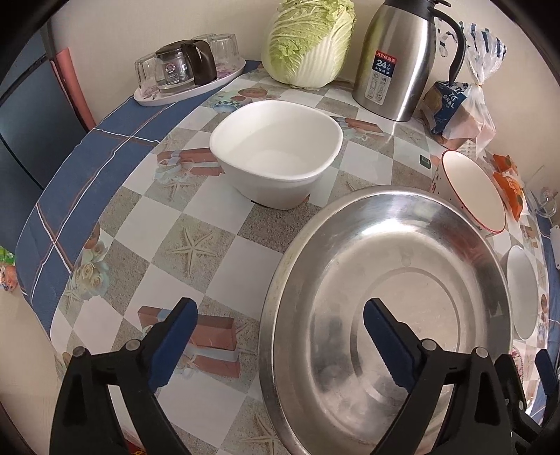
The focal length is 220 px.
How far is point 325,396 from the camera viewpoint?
11.3cm

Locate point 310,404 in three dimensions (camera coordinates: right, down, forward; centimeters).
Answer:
(2.0, 10.3, 10.5)

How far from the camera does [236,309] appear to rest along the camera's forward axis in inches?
6.60

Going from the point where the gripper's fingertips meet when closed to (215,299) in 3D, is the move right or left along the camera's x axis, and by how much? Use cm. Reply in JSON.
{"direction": "left", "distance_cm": 5.4}

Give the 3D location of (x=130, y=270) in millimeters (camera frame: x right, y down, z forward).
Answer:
(-150, 30, 177)

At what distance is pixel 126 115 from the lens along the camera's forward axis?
31.3 centimetres

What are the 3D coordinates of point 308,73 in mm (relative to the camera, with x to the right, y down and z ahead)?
(49, -280, 278)

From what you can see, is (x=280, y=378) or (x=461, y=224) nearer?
(x=280, y=378)

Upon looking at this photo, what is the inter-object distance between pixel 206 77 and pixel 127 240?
0.332 meters

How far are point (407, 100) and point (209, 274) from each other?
402 mm

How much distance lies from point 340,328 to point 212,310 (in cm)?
10.2

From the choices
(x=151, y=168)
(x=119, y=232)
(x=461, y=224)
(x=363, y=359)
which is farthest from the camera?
(x=151, y=168)

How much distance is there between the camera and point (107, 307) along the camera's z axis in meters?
0.158

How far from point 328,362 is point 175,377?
126 millimetres

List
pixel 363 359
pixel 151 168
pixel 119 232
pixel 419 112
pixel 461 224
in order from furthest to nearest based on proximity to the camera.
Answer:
pixel 419 112 > pixel 151 168 > pixel 119 232 > pixel 461 224 > pixel 363 359

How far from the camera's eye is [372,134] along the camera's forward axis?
0.890ft

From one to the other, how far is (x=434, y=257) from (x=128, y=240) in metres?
0.308

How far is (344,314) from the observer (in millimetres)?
140

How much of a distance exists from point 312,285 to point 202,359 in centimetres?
10.7

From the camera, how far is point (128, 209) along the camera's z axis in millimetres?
208

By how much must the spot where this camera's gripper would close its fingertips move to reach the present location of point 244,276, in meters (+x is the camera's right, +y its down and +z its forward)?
(-0.029, -0.004, 0.049)

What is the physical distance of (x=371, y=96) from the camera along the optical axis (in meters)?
0.288

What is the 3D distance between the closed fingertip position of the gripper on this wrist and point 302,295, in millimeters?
17

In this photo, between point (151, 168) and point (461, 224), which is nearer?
point (461, 224)

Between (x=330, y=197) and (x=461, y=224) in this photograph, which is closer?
(x=461, y=224)

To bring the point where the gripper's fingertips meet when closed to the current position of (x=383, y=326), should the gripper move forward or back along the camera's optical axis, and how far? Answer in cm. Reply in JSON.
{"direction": "back", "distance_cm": 4.2}

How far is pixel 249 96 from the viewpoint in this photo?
1.011ft
